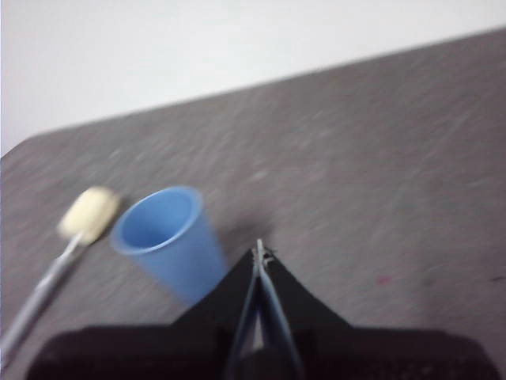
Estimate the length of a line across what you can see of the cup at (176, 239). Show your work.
True size ≈ 7.8 cm
Edges: (151, 275), (202, 205)
Size in the image = √((202 − 151)² + (275 − 205)²) = 87 px
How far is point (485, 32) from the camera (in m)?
0.608
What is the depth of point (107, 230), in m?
0.520
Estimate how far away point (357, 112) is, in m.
0.545
